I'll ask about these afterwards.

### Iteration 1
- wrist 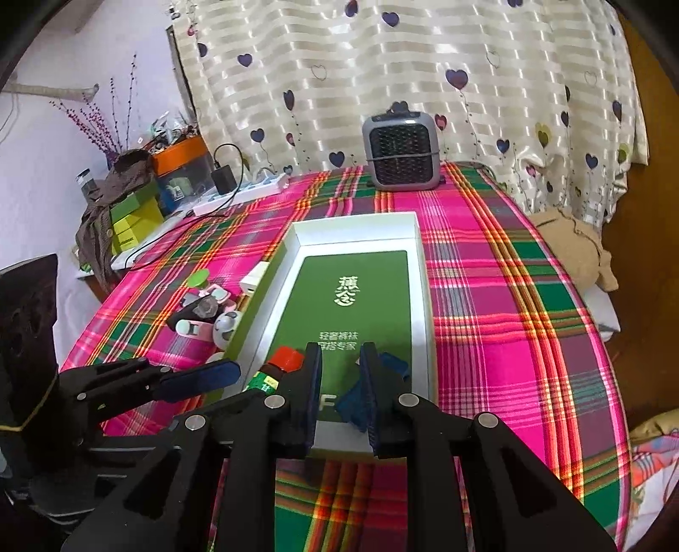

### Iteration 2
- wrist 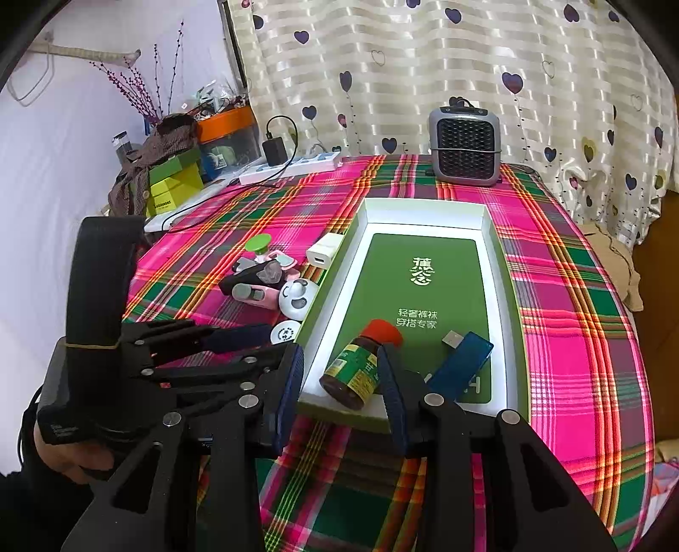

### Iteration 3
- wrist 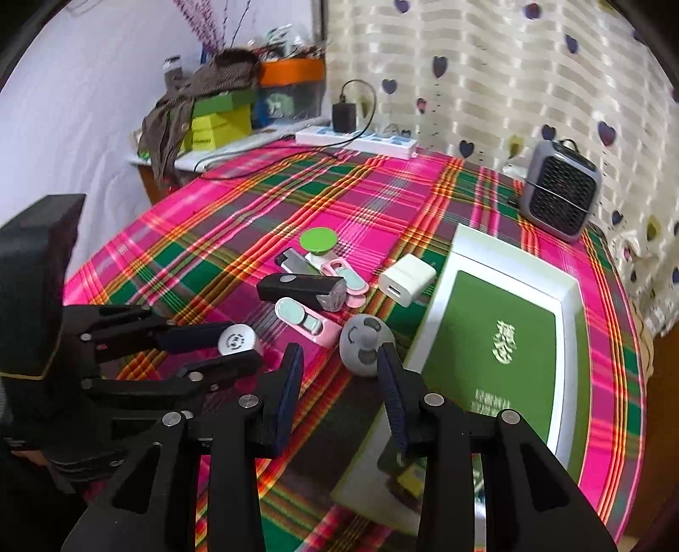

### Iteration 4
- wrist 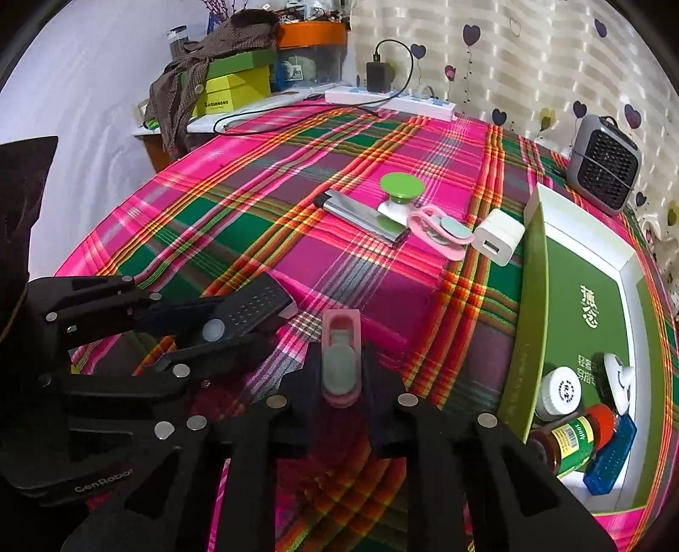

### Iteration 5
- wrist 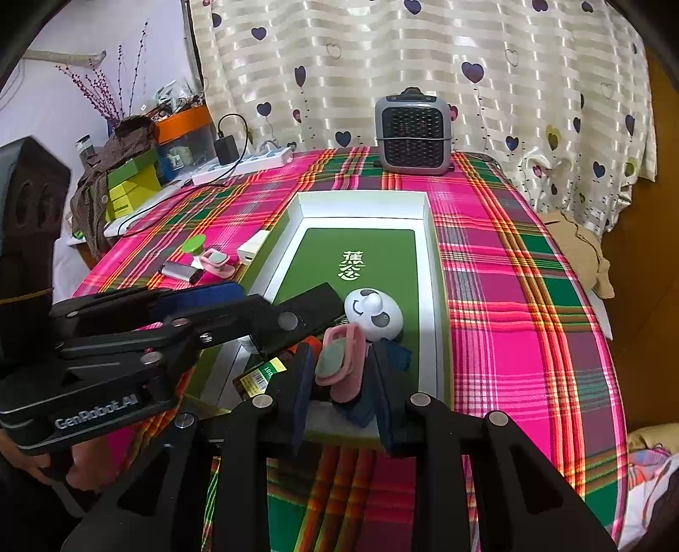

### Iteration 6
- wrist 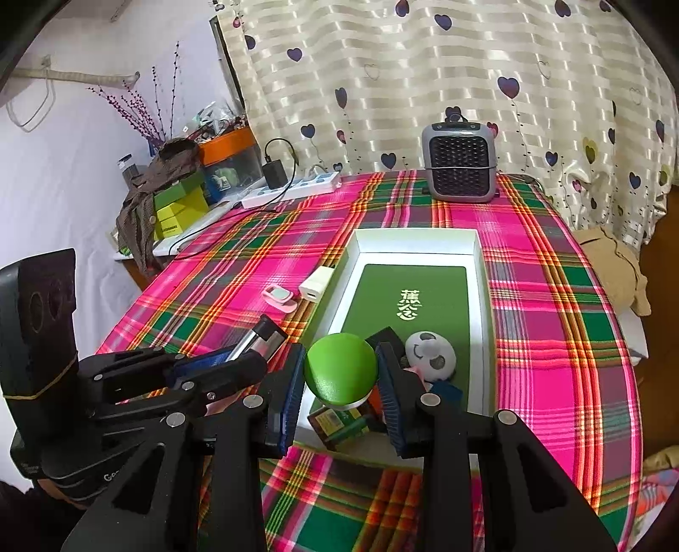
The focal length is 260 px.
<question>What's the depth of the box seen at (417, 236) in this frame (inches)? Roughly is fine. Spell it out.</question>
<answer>eleven inches</answer>
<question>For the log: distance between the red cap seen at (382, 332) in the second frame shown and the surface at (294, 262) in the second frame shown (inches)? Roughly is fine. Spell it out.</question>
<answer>five inches</answer>
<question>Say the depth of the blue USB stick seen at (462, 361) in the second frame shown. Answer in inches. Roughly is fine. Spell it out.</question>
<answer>six inches</answer>
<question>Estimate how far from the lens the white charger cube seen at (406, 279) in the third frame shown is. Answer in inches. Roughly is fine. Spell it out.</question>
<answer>eight inches</answer>
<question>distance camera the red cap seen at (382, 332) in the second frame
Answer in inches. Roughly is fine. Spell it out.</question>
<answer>six inches</answer>
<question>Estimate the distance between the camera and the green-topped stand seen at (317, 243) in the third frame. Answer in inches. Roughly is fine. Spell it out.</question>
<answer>nine inches</answer>
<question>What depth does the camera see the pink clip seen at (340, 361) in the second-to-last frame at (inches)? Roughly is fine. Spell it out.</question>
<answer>five inches</answer>
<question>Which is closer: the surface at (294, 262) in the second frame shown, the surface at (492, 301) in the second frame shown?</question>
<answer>the surface at (492, 301) in the second frame shown</answer>
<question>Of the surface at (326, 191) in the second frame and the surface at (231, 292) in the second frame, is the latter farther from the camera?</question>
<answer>nope</answer>
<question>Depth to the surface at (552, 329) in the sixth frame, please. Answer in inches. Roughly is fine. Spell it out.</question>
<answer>seven inches</answer>
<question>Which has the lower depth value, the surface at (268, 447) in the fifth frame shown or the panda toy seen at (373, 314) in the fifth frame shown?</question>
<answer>the surface at (268, 447) in the fifth frame shown</answer>
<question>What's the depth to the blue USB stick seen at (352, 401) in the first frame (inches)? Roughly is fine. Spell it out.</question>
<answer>six inches</answer>
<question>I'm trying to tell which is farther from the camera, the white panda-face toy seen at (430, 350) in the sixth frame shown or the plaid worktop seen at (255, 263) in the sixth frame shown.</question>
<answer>the plaid worktop</answer>
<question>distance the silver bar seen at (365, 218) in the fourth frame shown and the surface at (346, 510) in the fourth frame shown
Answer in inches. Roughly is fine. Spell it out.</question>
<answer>seven inches</answer>
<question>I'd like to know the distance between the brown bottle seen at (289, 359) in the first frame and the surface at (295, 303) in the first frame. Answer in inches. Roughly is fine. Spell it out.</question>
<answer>four inches</answer>
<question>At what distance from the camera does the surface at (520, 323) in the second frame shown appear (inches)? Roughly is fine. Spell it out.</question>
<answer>five inches</answer>
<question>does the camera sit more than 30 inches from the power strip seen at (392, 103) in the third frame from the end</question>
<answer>nope</answer>
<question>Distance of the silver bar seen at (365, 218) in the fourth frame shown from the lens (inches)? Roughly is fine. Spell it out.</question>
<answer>seven inches</answer>
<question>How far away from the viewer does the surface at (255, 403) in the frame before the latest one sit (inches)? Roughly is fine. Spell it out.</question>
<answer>three inches</answer>
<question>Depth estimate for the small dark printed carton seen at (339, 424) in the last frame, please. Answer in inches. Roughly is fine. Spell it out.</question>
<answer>six inches</answer>
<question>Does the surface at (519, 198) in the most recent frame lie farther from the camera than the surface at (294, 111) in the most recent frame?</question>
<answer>nope</answer>
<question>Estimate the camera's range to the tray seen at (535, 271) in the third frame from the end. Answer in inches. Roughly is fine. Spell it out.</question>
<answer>five inches</answer>
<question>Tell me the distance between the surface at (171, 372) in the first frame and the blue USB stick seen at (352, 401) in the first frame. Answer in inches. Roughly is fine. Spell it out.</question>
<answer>five inches</answer>
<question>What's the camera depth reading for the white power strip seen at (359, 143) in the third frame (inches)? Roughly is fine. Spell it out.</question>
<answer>eighteen inches</answer>
